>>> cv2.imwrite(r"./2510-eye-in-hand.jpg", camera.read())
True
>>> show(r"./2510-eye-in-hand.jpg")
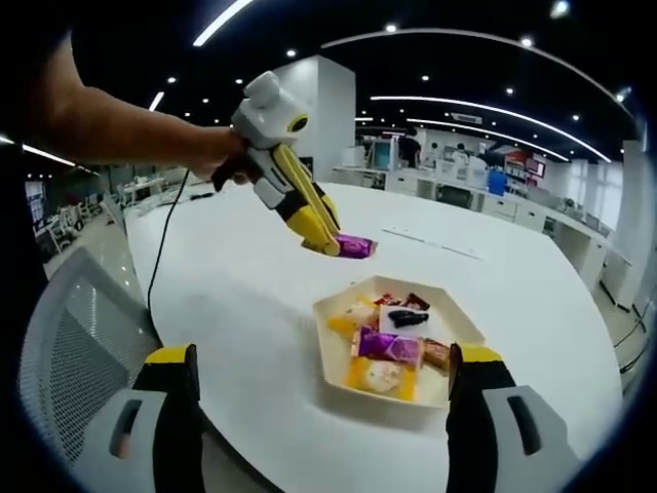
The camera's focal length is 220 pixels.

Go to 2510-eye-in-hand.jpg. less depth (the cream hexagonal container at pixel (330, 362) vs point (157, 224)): The cream hexagonal container at pixel (330, 362).
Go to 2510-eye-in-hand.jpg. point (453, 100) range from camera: 3.20 meters.
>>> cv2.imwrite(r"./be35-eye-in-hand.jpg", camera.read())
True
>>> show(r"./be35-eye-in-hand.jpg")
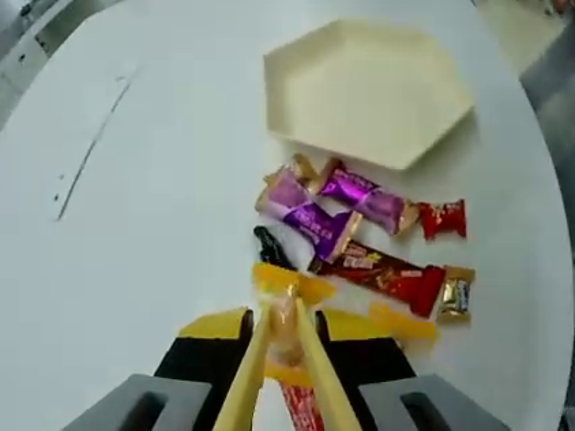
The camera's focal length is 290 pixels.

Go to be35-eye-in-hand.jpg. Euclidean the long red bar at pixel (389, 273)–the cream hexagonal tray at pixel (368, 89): 0.19 meters.
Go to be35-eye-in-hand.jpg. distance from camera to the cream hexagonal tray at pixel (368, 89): 0.27 meters.
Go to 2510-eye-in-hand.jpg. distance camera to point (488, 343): 0.22 meters.
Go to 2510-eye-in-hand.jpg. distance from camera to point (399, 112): 4.87 meters.
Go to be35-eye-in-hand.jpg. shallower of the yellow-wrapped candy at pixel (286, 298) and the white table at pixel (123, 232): The yellow-wrapped candy.
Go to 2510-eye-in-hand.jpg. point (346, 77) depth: 2.62 meters.
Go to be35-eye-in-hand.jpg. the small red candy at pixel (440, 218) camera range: 0.20 meters.
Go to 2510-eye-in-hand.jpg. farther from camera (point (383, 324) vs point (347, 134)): Point (347, 134).
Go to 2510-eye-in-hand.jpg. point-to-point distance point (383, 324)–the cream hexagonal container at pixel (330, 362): 0.08 meters.
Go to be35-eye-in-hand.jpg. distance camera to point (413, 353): 0.18 meters.
